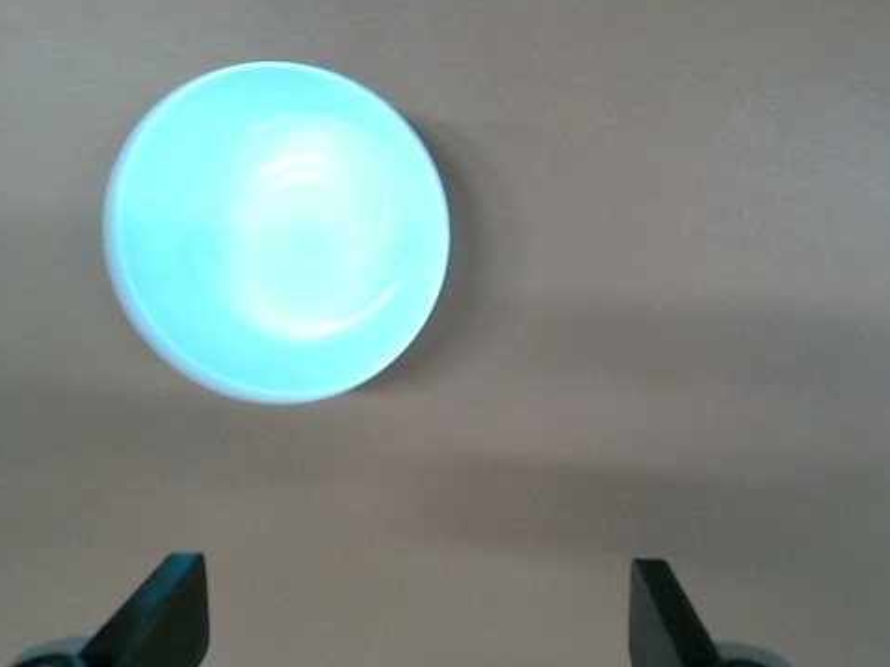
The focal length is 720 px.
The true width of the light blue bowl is 4.9 in.
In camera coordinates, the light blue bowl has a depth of 11.5 in.
